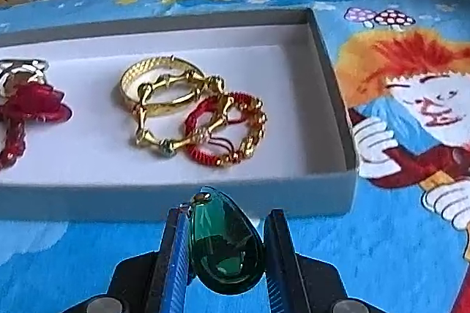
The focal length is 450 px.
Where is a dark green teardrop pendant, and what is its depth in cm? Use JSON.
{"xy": [225, 245], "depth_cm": 12.5}
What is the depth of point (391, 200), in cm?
22.6
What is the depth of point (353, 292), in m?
0.187
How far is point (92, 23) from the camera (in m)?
0.343
